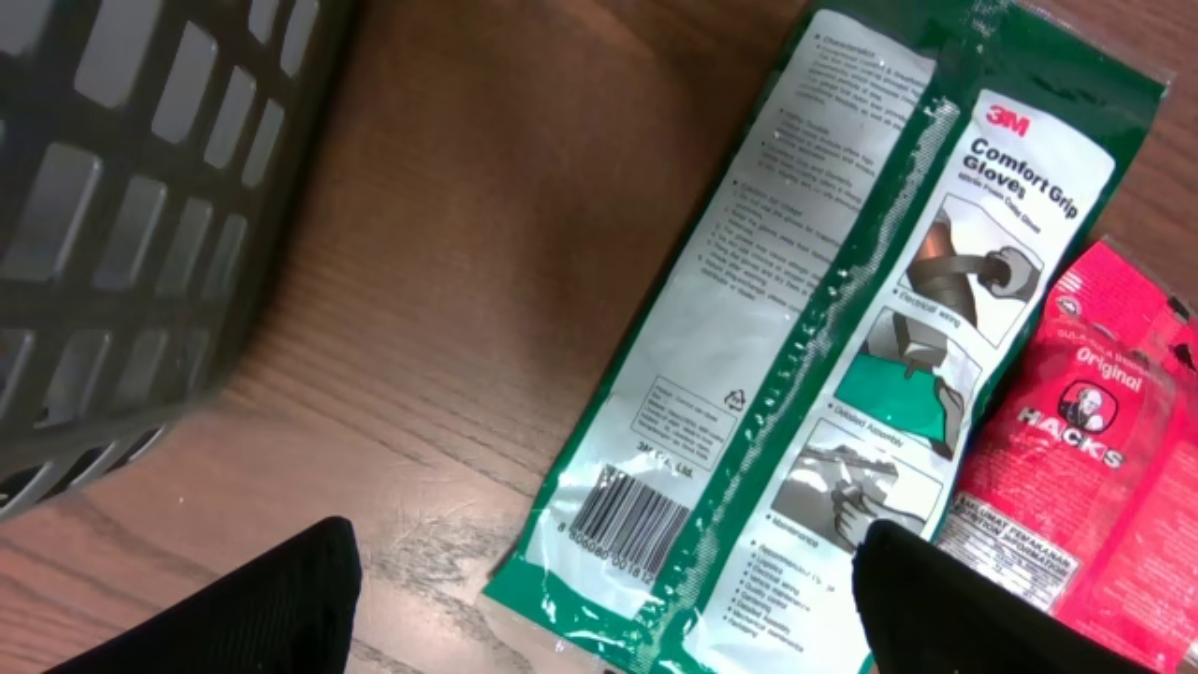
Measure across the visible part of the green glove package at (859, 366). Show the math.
Actual size ≈ 12.5 cm
Edge pixels: (670, 262), (968, 427)
Size in pixels = sqrt((968 - 670)^2 + (427 - 262)^2) = 341 px
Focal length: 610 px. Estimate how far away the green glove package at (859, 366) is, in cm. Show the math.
Distance = focal length * actual size / size in pixels = 610 * 12.5 / 341 = 22.4 cm
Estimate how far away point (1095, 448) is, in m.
0.211
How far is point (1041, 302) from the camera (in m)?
0.226
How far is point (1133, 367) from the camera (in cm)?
21.6
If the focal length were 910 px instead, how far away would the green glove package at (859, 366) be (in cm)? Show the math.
Distance = focal length * actual size / size in pixels = 910 * 12.5 / 341 = 33.4 cm
